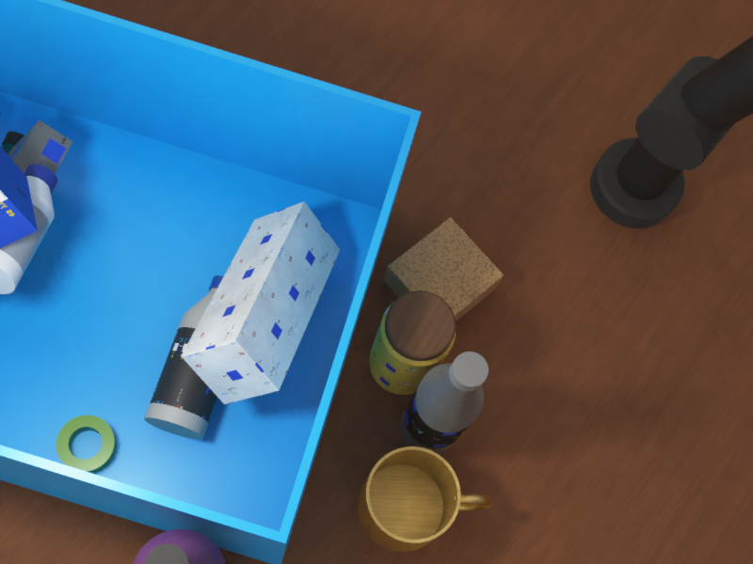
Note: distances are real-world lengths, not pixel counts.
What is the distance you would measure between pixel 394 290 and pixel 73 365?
338 mm

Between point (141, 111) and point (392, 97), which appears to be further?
point (392, 97)

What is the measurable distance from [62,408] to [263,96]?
36.9 cm

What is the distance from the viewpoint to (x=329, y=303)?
1126mm

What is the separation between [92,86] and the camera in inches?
43.03

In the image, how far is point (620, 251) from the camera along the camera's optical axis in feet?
3.88

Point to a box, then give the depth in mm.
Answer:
(263,305), 972 mm

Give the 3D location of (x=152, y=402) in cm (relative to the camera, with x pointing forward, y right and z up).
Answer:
(102.7, -21.6, -11.7)

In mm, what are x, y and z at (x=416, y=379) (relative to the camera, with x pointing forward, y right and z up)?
(1038, 39, -95)

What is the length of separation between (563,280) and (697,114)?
25.1cm

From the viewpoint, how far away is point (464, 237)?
112.2 cm

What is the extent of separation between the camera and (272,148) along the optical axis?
110.6 centimetres

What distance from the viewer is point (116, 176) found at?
1149mm

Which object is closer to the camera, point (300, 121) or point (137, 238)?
point (300, 121)

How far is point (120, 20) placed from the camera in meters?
0.97

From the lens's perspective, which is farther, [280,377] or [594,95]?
[594,95]

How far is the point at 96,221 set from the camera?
3.705 ft

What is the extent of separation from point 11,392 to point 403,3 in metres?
0.62

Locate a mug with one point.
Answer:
(412, 499)
